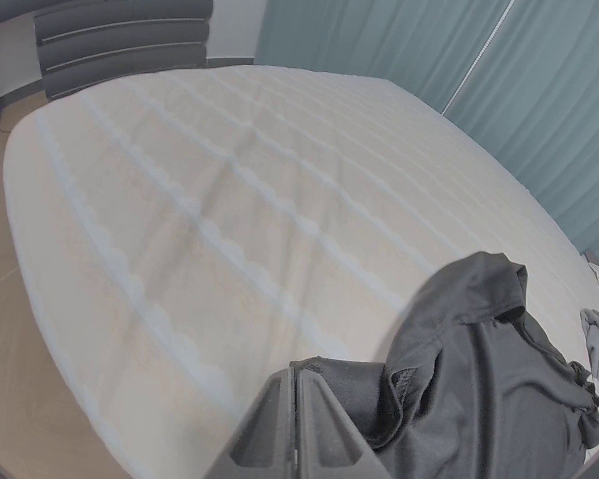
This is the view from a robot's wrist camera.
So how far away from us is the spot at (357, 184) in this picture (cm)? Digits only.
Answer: 29.9
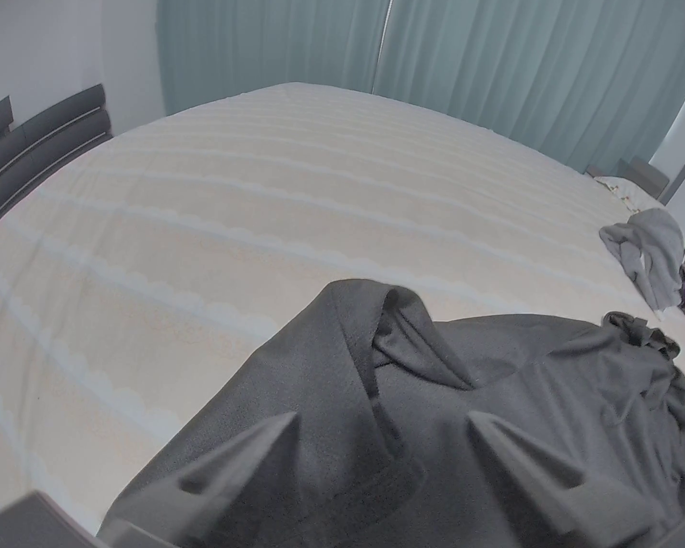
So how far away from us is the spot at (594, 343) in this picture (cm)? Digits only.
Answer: 14.4
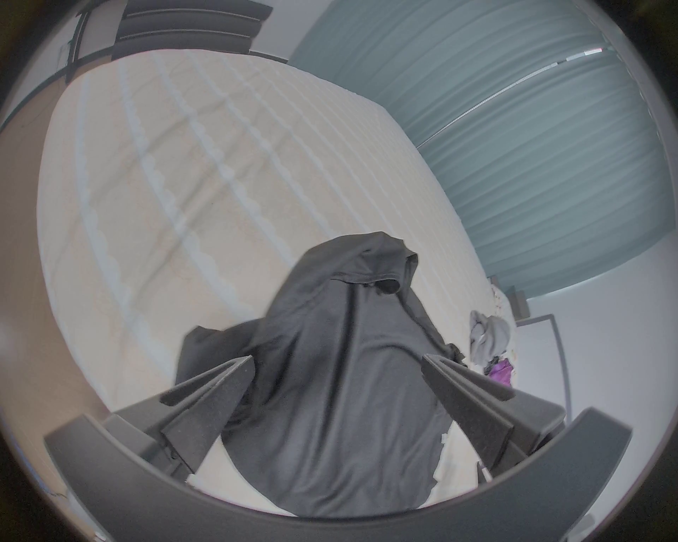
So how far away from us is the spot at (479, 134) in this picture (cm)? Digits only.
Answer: 89.9
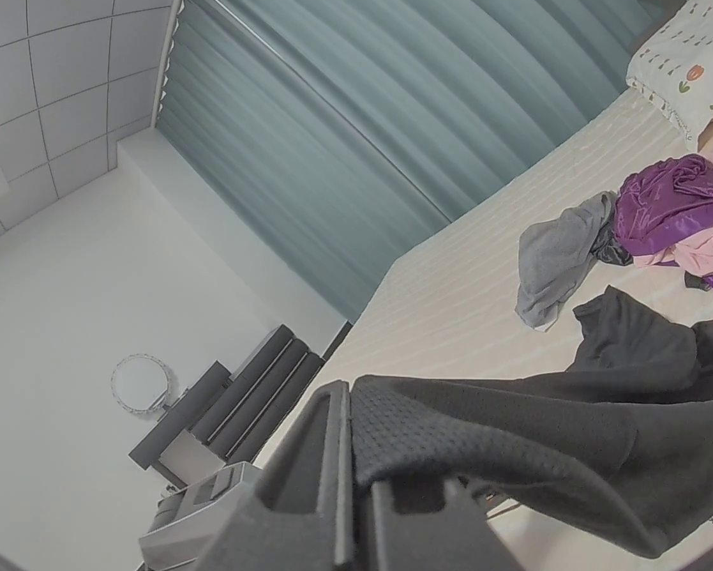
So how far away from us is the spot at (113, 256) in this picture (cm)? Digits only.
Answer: 261.0
